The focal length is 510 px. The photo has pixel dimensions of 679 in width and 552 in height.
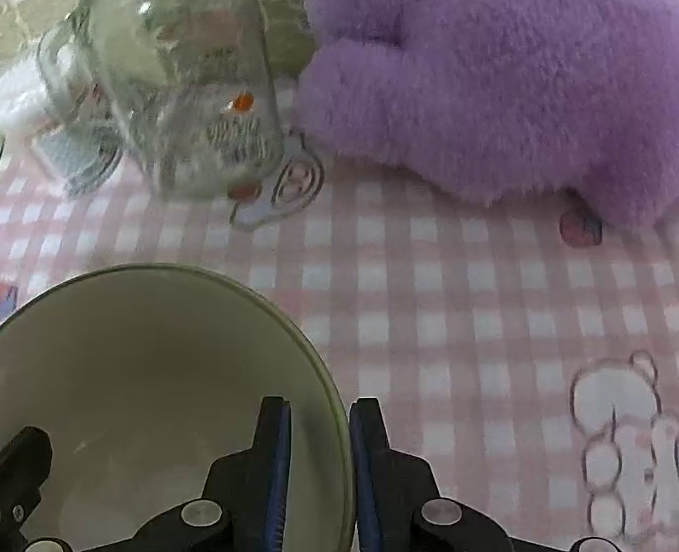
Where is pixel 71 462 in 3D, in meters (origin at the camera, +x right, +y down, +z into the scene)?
(-0.093, 0.065, 0.152)

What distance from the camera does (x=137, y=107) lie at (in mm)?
199

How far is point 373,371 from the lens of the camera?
20.1cm

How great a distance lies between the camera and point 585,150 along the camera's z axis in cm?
20.1

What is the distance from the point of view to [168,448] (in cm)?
16.1

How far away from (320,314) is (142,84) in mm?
123

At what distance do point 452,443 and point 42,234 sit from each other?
234mm

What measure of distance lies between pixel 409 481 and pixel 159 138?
0.602 ft

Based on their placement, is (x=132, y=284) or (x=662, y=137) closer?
(x=132, y=284)

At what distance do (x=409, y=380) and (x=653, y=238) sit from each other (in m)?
0.15

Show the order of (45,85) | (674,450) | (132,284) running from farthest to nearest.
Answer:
(45,85)
(674,450)
(132,284)

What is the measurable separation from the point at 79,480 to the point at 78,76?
0.17 metres

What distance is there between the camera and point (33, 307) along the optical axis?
0.457ft

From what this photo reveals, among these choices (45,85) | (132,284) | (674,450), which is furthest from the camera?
(45,85)

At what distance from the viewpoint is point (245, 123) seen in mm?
215

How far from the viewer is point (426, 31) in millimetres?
207

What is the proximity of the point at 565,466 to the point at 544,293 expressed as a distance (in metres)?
0.08

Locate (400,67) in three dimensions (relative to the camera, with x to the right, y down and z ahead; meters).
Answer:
(0.028, -0.093, 0.214)

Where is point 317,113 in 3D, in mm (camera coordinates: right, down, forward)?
(-10, -76, 230)

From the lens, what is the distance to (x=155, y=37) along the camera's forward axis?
0.567 ft

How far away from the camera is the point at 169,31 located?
0.564 feet

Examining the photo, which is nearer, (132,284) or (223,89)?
(132,284)
